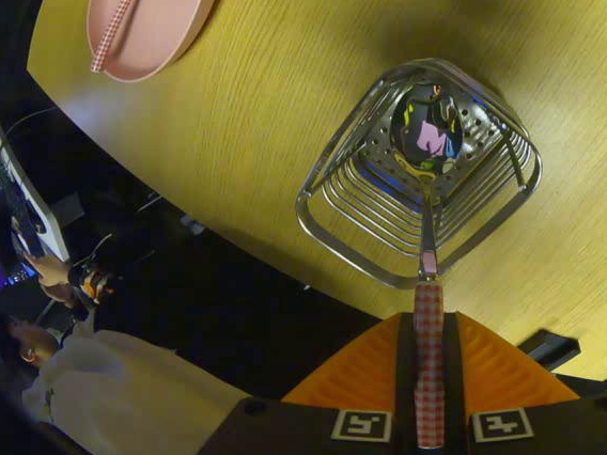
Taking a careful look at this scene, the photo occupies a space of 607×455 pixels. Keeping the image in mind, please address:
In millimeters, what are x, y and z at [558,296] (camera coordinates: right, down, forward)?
(200, 74, 228)

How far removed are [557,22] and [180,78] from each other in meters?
0.297

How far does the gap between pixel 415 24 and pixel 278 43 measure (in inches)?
3.89

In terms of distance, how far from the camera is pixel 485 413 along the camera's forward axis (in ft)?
0.211

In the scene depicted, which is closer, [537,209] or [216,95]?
[537,209]

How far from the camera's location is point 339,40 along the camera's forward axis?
19.8 centimetres

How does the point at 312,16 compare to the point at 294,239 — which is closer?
the point at 312,16

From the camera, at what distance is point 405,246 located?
26.3cm

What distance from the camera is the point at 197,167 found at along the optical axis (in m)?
0.324

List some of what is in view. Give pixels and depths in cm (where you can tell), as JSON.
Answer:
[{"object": "wire cutlery holder", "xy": [389, 206]}, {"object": "round table", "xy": [595, 105], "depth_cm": 14.1}]

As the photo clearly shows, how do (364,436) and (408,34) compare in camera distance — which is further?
(408,34)

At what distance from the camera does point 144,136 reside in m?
0.342

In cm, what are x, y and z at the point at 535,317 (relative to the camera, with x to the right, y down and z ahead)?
(19.3, 10.0, 25.0)

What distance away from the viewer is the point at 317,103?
23.1cm

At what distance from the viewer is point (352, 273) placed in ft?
1.023

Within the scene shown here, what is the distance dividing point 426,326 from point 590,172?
6.37 inches

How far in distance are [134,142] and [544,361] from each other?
1.661ft

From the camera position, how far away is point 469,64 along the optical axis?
6.59 inches
